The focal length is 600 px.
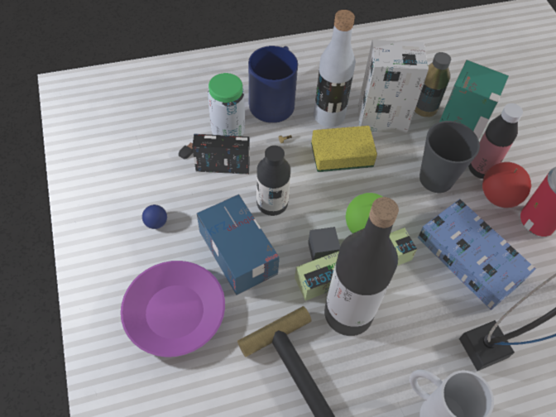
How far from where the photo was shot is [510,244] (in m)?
0.981

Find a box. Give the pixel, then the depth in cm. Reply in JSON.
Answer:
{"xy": [476, 253], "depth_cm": 92.5}

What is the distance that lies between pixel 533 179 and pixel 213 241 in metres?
0.587

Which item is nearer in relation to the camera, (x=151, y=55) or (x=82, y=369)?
(x=82, y=369)

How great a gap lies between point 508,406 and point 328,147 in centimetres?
49.6

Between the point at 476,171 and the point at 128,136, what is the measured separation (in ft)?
2.044

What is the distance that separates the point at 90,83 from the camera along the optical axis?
113.7 cm

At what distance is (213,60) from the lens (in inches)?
46.52

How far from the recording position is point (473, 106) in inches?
39.88

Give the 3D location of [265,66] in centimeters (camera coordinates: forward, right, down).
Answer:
(109.2, -2.3, -26.0)

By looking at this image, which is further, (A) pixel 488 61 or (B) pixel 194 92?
(A) pixel 488 61

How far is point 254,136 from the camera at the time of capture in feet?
3.556

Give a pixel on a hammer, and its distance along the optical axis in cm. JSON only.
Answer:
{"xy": [289, 356], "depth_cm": 84.4}

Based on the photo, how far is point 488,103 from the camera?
0.992 metres

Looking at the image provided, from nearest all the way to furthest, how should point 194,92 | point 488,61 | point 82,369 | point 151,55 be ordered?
point 82,369
point 194,92
point 488,61
point 151,55

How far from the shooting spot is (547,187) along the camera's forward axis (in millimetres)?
910

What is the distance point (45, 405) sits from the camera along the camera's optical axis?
1.494 meters

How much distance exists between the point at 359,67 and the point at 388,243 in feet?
1.904

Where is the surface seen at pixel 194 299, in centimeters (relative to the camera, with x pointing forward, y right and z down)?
(90.9, -12.7, 13.7)
